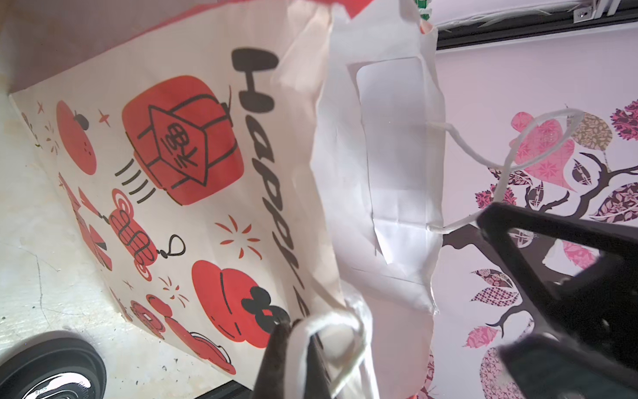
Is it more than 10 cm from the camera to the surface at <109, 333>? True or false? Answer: true
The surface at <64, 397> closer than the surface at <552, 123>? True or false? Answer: true
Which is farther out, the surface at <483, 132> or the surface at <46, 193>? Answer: surface at <483, 132>
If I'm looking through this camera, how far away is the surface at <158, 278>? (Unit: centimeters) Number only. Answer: 16.4
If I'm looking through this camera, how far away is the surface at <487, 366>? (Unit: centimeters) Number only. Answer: 72.5
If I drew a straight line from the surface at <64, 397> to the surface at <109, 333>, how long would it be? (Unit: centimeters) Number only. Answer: 5.4
